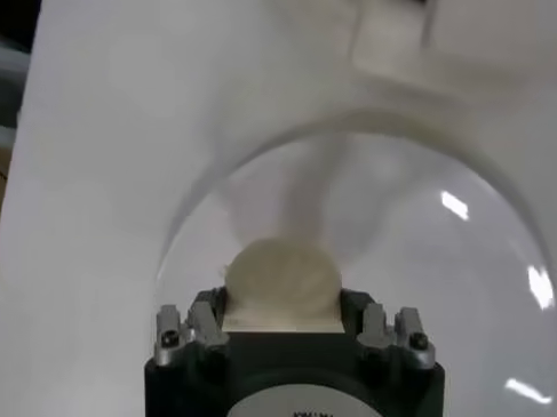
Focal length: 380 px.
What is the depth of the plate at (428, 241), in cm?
29.2
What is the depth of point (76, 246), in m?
0.311
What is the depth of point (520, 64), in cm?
29.9
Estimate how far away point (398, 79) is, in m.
0.303
